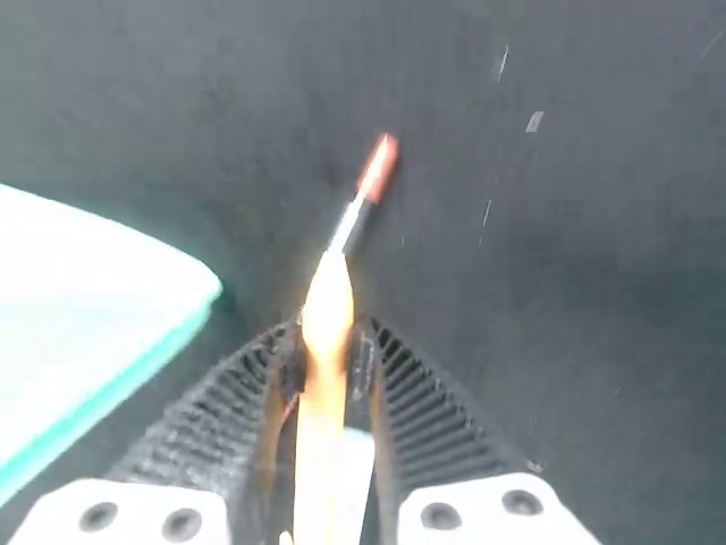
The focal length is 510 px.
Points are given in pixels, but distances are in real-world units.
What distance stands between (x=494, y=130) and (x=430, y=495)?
0.602 ft

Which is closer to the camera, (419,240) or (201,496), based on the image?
(201,496)

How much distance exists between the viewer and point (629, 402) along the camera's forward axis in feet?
0.713

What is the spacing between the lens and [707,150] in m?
0.218

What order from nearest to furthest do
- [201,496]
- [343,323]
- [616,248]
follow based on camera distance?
1. [201,496]
2. [343,323]
3. [616,248]

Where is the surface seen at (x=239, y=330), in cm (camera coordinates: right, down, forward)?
(-5.3, 3.0, 23.4)

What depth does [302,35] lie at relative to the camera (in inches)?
9.35

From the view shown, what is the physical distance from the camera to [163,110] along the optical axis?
0.795ft

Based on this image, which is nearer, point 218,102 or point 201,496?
point 201,496

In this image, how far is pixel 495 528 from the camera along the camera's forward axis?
0.244ft

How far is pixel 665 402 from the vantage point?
21.6cm

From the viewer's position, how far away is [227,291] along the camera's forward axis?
0.773ft

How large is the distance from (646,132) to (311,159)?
0.145 metres

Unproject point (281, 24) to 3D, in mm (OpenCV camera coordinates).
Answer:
(-35, -111, 238)

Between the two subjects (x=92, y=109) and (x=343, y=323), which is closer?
(x=343, y=323)

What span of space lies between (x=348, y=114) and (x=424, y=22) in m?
0.053

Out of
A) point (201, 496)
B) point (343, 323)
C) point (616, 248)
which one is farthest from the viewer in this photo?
point (616, 248)

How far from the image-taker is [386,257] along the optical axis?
229 mm

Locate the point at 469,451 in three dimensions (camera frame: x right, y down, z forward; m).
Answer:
(0.019, 0.032, 0.089)

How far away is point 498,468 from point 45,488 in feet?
0.784

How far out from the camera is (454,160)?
22.9cm

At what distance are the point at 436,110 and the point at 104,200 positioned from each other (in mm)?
159

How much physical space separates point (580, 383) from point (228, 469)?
17.9cm
